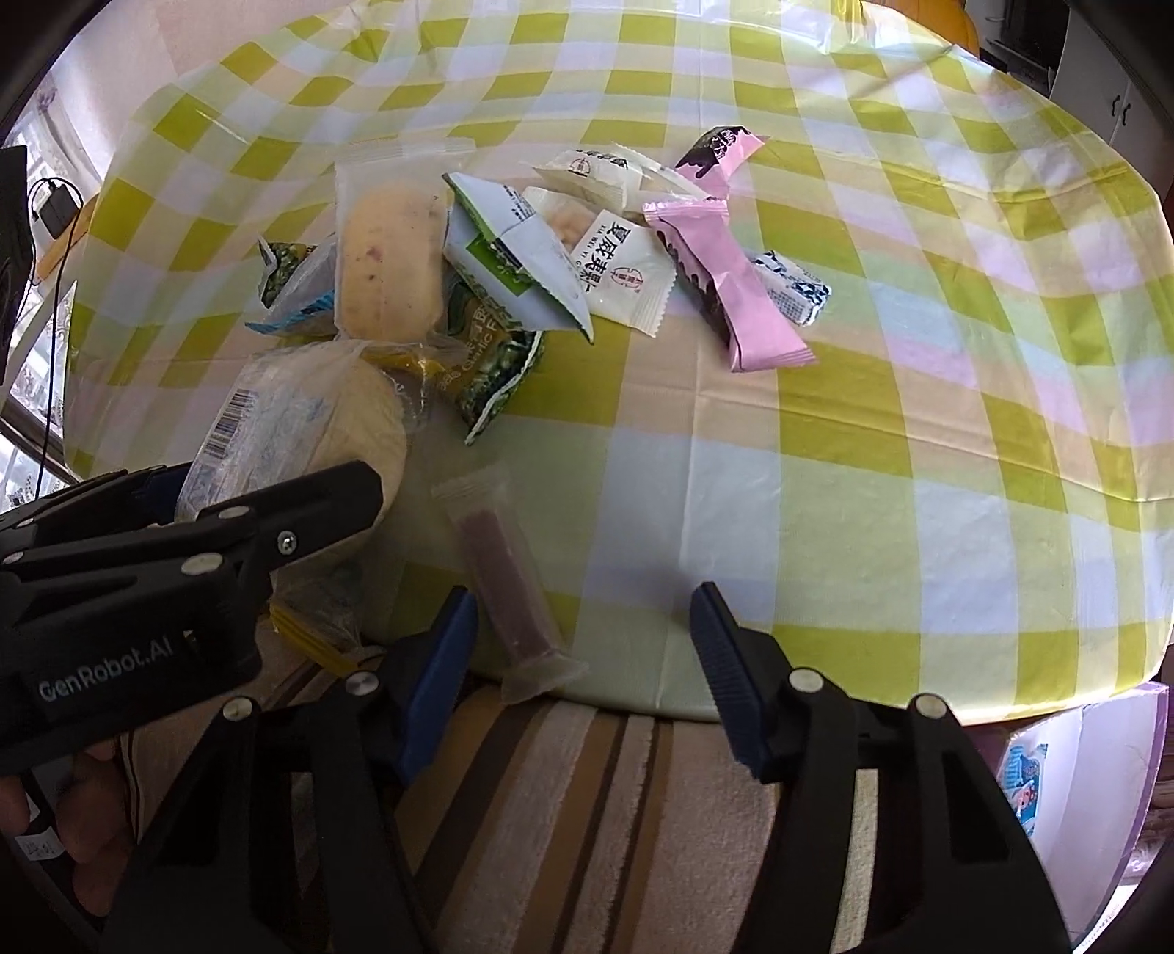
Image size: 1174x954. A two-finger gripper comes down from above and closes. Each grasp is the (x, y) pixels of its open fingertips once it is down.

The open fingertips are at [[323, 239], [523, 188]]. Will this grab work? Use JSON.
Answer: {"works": true}

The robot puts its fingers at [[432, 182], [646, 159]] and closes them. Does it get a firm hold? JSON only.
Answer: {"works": false, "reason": "misses"}

